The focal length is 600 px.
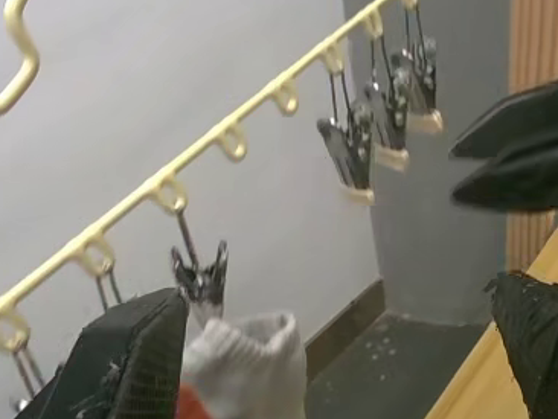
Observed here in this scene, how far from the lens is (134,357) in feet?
0.236

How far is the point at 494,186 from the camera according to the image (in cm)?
16.9

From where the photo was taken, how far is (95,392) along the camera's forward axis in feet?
0.217

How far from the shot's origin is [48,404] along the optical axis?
6.6 centimetres

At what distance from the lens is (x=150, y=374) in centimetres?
7.7

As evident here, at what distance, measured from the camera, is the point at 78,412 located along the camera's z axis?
0.064m
